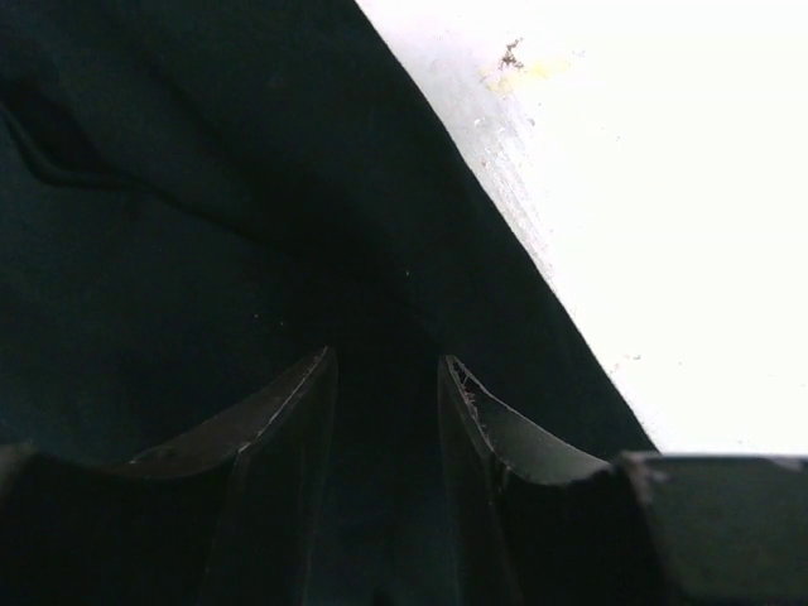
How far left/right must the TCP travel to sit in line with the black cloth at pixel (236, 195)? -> 4.6 cm to the left
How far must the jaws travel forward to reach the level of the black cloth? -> 4.2 cm
